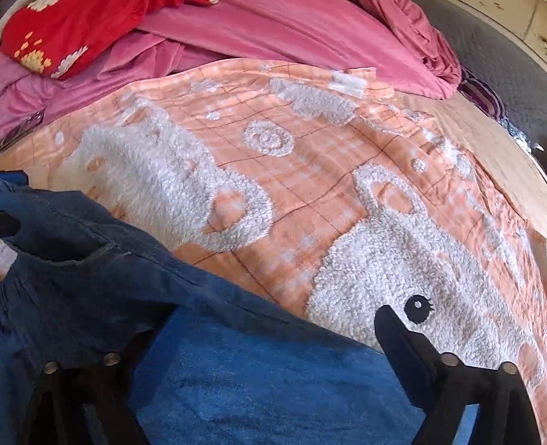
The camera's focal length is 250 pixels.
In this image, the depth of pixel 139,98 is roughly 0.27 metres.
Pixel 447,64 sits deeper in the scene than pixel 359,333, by 0.41 metres.
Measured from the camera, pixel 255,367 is 0.12 metres away.
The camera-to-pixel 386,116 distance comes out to 0.34 metres.
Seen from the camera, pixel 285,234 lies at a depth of 0.19 metres.
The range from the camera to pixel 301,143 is 0.28 metres.
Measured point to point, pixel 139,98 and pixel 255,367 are 0.34 metres apart.
